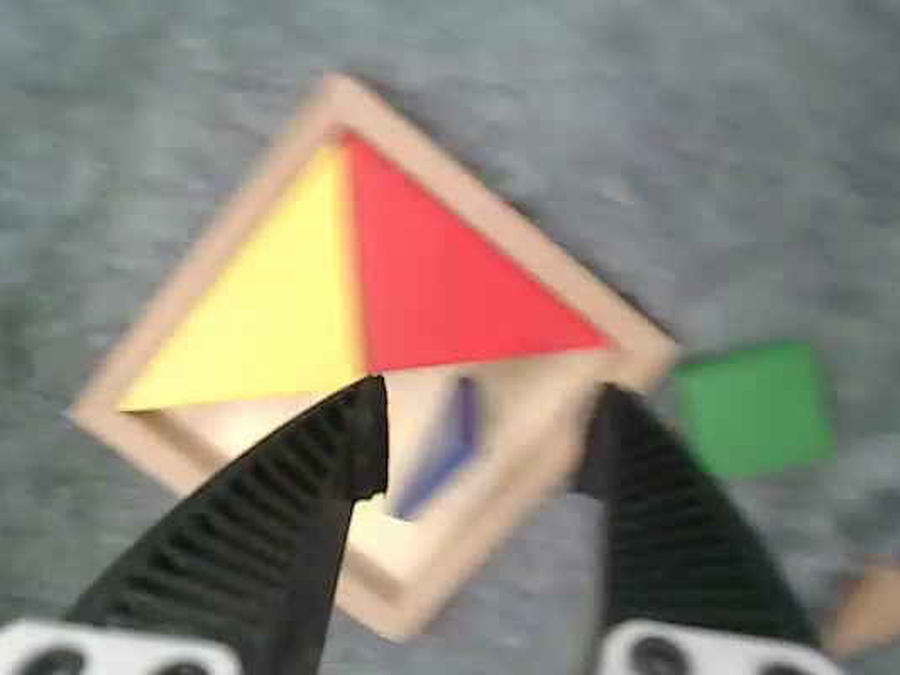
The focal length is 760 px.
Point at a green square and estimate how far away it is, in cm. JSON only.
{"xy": [753, 400], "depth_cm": 21.5}
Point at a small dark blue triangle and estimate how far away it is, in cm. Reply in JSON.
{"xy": [455, 444], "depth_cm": 20.2}
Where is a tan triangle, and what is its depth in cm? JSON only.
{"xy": [895, 603], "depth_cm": 22.8}
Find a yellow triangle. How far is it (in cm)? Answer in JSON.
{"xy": [274, 325], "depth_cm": 20.8}
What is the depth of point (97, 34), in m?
0.203
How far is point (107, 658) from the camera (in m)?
0.071
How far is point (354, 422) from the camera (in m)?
0.115
